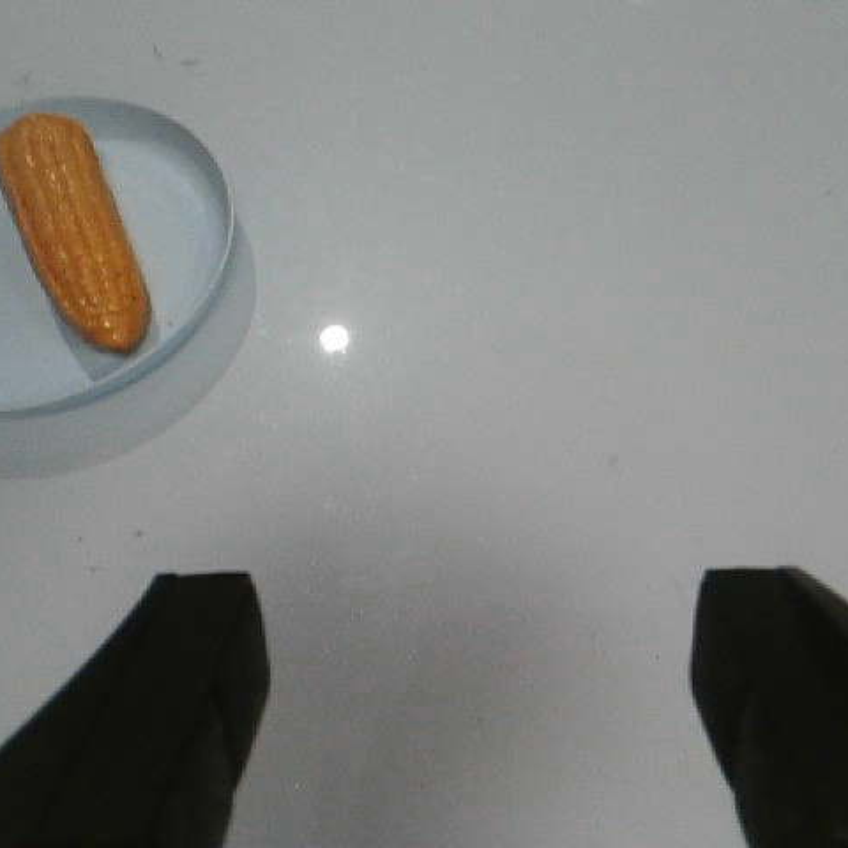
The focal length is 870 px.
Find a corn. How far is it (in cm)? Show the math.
Position in the image: (45, 158)
Edge pixels: (28, 253), (118, 218)
Size in pixels = √((118 - 28)² + (253 - 218)²) = 97 px
Actual size ≈ 4.1 cm
Depth = focal length · actual size / size in pixels = 870 · 4.1 / 97 = 36.8 cm
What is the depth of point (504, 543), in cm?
35.9
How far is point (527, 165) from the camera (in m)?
0.451
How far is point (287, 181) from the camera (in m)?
0.449
